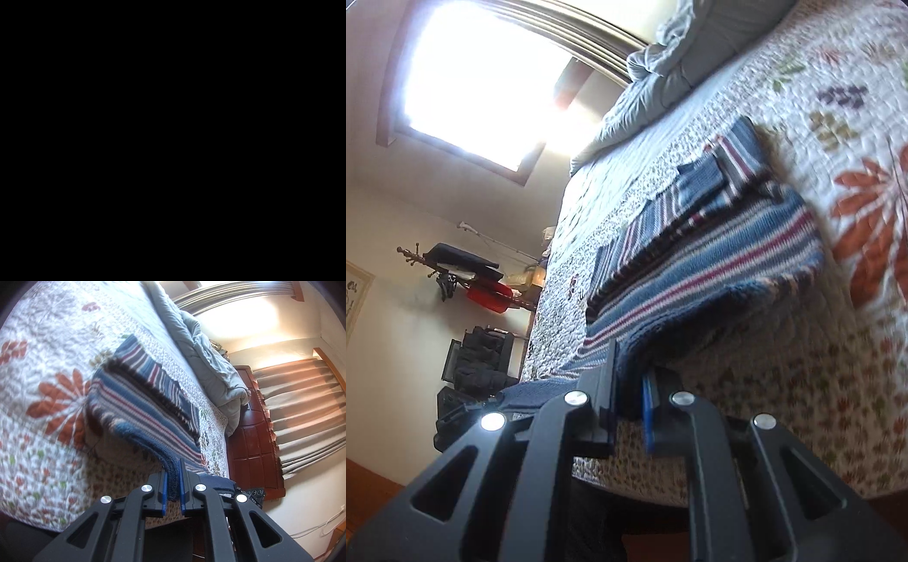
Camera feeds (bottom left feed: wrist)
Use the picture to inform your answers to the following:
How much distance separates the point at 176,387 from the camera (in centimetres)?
56.1

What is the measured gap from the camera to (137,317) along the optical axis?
50.7cm

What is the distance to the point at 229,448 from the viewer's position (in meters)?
1.260

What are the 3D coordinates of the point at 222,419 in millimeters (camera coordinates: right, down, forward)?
(444, -81, 1140)

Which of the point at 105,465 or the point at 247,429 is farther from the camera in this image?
the point at 247,429

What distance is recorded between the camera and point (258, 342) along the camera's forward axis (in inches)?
65.11

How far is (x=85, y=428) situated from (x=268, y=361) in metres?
2.358

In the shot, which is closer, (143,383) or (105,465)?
(105,465)

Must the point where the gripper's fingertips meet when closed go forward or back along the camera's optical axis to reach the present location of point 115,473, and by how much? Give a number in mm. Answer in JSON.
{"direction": "forward", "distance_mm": 120}

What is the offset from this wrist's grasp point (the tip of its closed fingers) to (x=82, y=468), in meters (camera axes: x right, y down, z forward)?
(-0.161, 0.037, 0.061)

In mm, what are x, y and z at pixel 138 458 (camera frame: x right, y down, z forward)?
(-83, 73, 304)

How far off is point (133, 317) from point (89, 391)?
54.6 cm

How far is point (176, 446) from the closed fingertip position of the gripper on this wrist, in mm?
318

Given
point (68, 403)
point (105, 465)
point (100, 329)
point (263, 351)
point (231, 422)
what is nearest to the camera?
point (68, 403)

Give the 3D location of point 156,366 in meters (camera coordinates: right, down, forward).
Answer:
(-0.062, -0.236, 0.463)

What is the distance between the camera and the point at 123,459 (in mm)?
276

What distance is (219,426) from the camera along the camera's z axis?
112.5cm

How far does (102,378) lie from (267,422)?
1.558 m

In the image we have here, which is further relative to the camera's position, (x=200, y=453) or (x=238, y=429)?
(x=238, y=429)

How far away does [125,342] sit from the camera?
0.333 m

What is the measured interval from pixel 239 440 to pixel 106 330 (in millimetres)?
1396

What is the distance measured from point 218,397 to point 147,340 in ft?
2.457

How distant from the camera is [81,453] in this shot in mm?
197

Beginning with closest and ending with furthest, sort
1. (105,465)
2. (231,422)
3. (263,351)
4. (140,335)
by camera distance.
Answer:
(105,465), (140,335), (231,422), (263,351)

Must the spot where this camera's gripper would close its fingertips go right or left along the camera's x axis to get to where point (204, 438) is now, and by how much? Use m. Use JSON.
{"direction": "right", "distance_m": 0.175}

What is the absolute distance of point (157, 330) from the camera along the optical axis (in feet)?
2.165

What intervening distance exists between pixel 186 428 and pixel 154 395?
215mm
